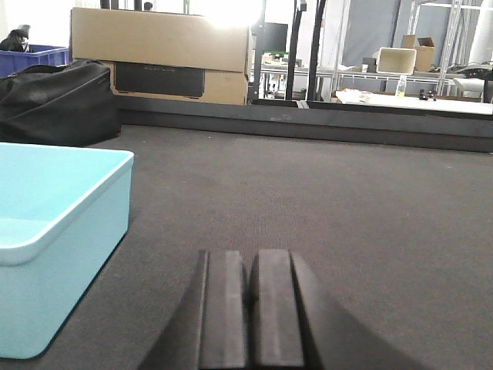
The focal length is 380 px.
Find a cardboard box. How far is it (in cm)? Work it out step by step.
Pixel: (159, 46)
Edges: (70, 47), (250, 63)
Size in the image = √((250 - 70)² + (63 - 47)²) = 181 px
True size ≈ 48.6 cm
Distance from the camera = focal length · true size / size in the image = 380 · 48.6 / 181 = 102.0 cm
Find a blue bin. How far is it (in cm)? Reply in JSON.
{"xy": [65, 196], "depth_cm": 48.4}
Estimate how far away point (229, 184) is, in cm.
68.3
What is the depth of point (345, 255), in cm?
47.1
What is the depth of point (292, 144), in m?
0.99
